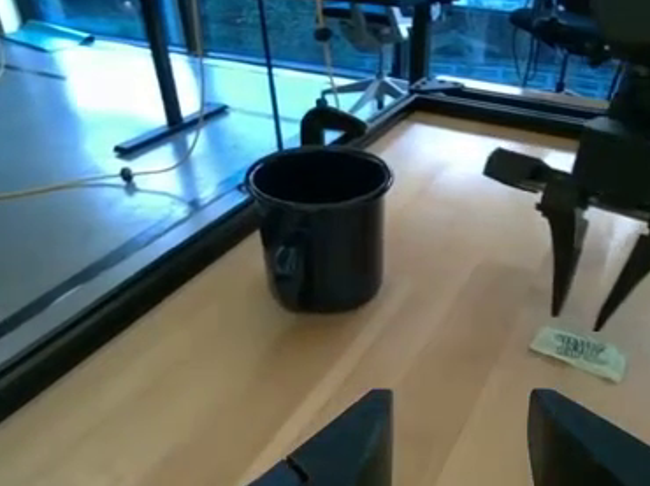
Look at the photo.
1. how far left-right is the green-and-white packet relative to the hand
12 cm to the right.
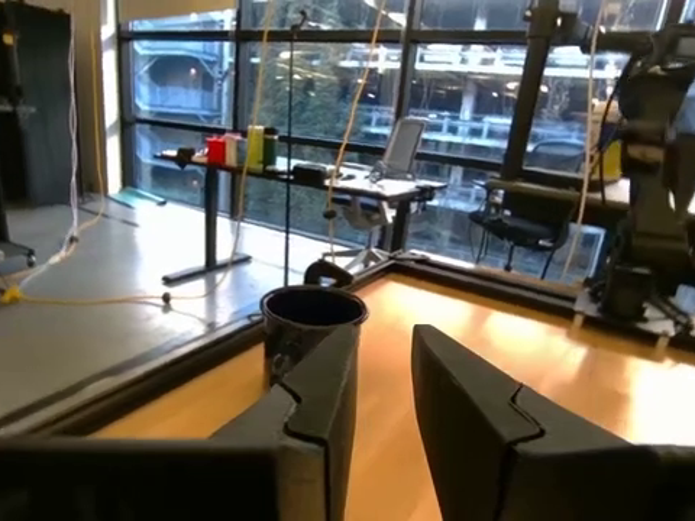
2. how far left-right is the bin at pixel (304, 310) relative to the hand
4 cm to the left.
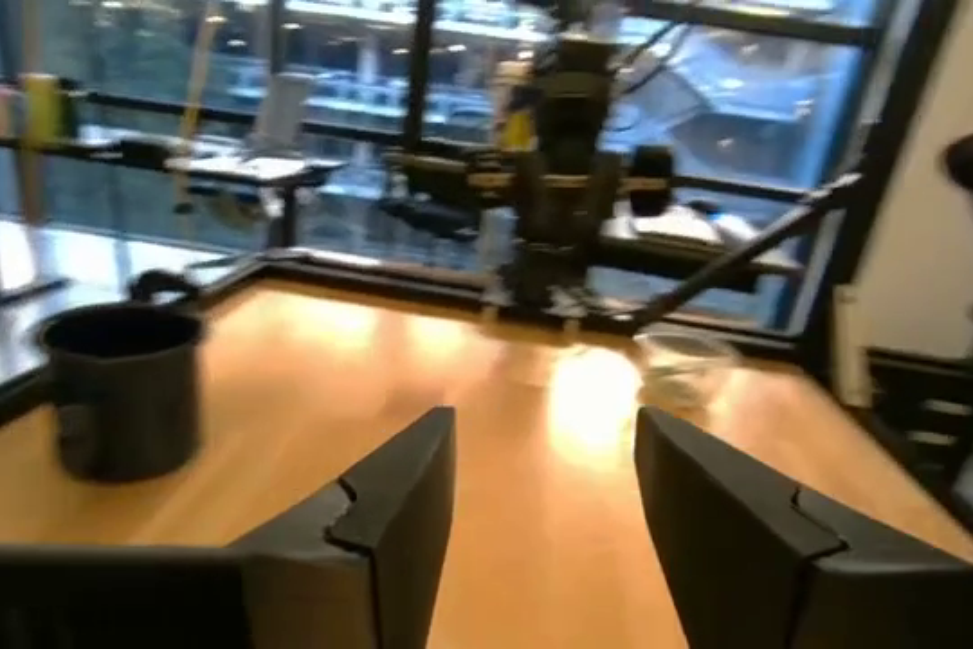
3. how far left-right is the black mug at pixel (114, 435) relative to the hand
23 cm to the left.
